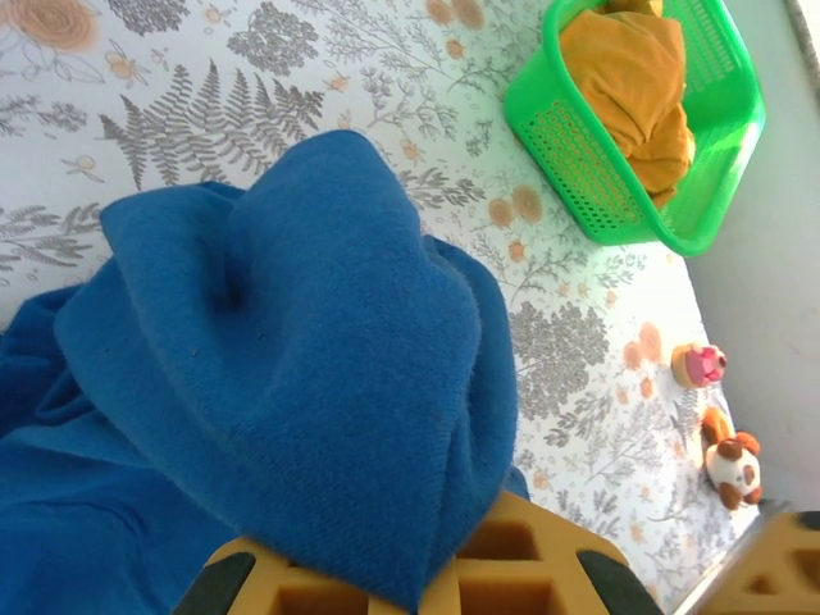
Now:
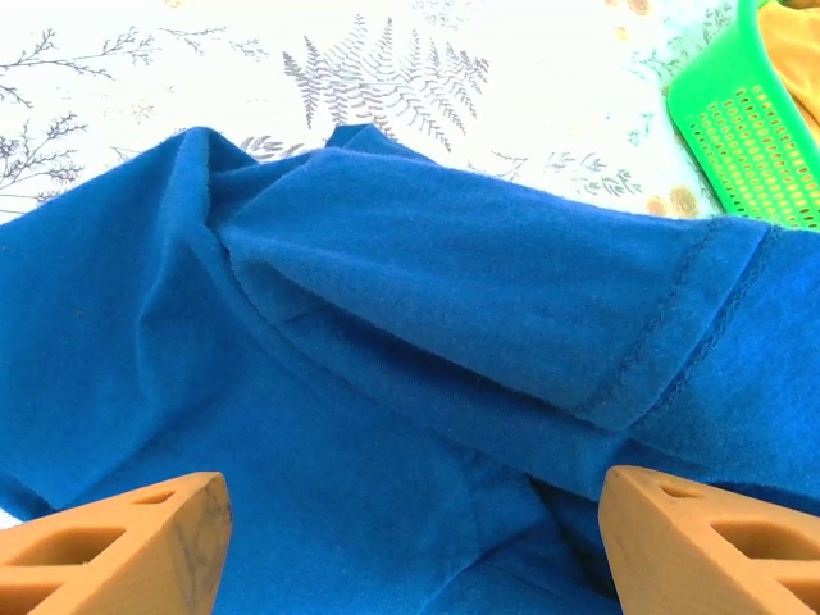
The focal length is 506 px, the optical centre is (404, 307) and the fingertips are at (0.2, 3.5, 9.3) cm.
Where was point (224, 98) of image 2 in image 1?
[42, 172]
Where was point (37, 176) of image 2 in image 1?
out of view
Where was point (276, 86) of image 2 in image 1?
[96, 153]
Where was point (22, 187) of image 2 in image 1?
out of view
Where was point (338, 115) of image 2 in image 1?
[168, 172]
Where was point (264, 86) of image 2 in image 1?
[84, 155]
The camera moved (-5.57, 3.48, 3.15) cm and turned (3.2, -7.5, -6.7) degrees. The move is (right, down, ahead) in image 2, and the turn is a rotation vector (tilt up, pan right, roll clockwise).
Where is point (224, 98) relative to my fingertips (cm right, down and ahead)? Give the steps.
Match in image 1: (42, 172)
Lens distortion: small
Without the rotation = (42, 172) rotated by (-3.2, 7.5, 6.7) degrees = (153, 177)
Parallax in y = 177 - 98 = 79 px
Pixels from centre = 177 - 307 = -130 px
Depth = (focal length * move down - pixels from centre * move ahead) / parallax = (506 * 3.48 - (-130) * 3.15) / 79 = (1760.88 - (-409.5)) / 79 = 2170.38 / 79 = 27.5 cm
Right of the camera ~ -9.9 cm
Down from the camera ~ -11.5 cm
From the fingertips = (right, down, depth) - fingertips = (-9.9, -11.5, 27.5) - (0.2, 3.5, 9.3) = (-10.1, -15.0, 18.2) cm
Is that point where the fingertips would close? no
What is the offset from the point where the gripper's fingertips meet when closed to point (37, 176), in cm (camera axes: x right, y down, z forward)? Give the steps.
Match in image 1: out of view, so can't triangulate
Estimated depth ~ 22.8 cm
Right of the camera ~ -16.8 cm
Down from the camera ~ -6.0 cm
From the fingertips = (right, down, depth) - fingertips = (-16.8, -6.0, 22.8) - (0.2, 3.5, 9.3) = (-17.0, -9.5, 13.5) cm
Is that point where the fingertips would close? no
